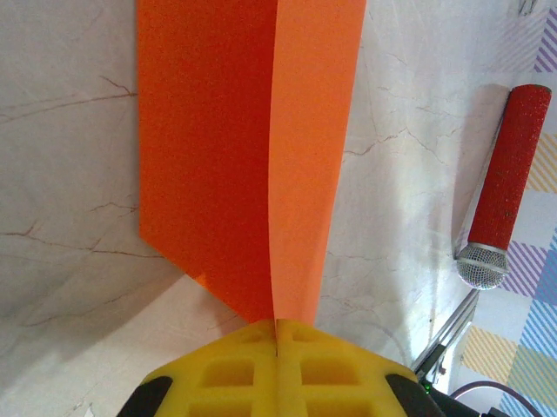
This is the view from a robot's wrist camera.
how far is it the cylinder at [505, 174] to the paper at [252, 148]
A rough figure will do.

About 40 centimetres.

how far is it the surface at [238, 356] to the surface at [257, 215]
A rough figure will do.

About 3 centimetres.

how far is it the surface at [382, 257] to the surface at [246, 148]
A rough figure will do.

About 18 centimetres.

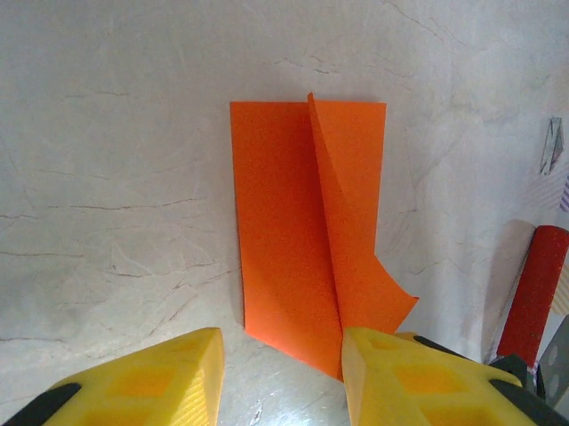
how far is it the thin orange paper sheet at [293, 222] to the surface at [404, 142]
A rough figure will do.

About 10 centimetres.

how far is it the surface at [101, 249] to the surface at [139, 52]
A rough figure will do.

About 6 centimetres.

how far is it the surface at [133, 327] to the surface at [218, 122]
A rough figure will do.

About 8 centimetres.

